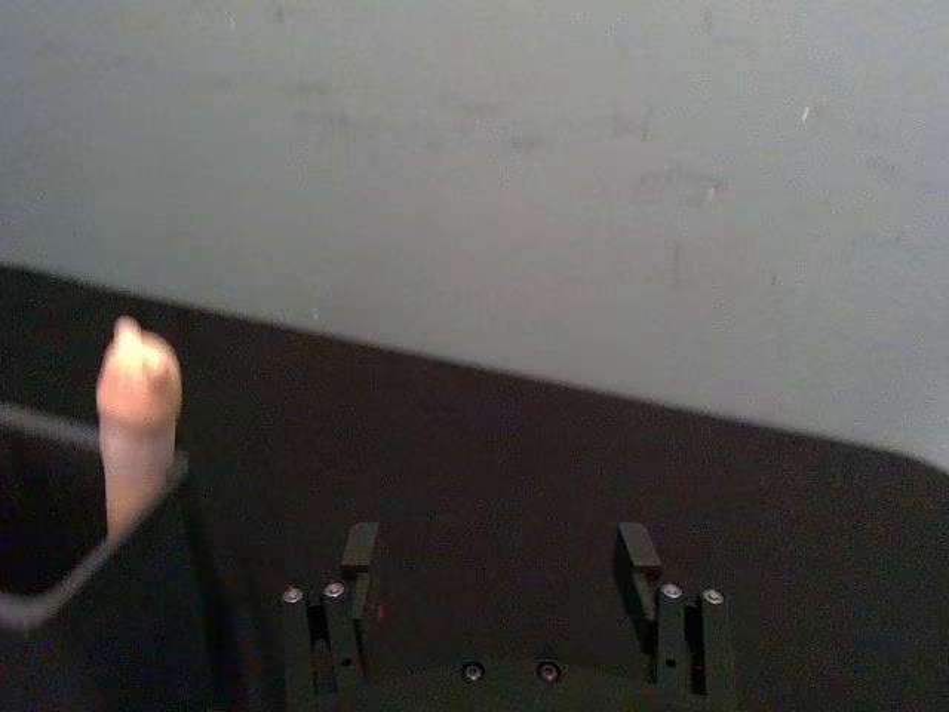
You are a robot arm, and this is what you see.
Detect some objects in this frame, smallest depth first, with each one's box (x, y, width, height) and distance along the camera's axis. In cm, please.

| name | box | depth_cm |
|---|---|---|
| black plastic bin | [0, 403, 211, 308] | 12.0 |
| beige rounded object | [96, 317, 86, 220] | 12.8 |

